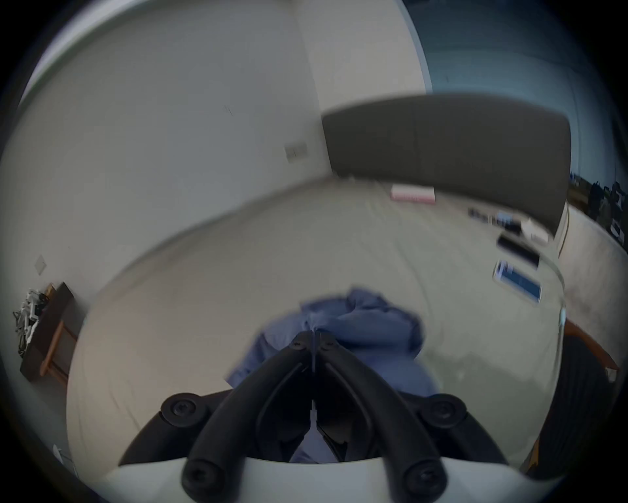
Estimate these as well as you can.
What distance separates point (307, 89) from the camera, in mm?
Approximately 1028 millimetres.
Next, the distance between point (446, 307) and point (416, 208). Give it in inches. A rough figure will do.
approx 19 inches
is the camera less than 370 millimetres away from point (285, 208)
No
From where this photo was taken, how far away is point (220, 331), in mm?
I'd estimate 351 millimetres.
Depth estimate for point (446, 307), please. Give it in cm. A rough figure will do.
Roughly 29 centimetres from the viewpoint.
